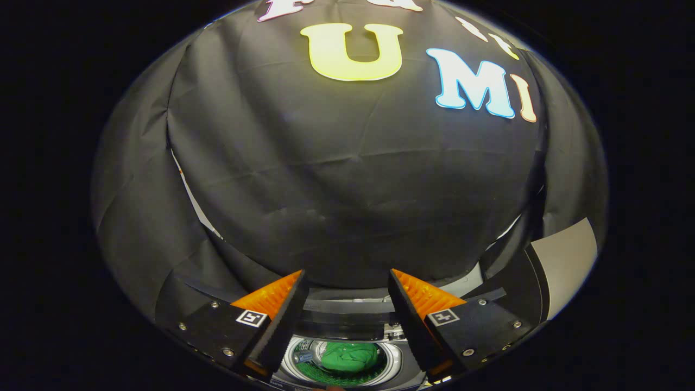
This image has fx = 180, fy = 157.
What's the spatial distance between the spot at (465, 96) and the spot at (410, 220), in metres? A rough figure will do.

roughly 0.60 m

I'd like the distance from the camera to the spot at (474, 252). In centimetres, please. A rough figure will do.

Depth: 89 cm.

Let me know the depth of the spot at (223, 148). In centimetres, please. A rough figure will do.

I'd say 41 cm.

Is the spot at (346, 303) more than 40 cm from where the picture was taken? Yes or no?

no

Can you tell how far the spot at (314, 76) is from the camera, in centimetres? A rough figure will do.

Depth: 38 cm.

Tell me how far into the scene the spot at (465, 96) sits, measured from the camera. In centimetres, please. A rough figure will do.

Around 41 cm.

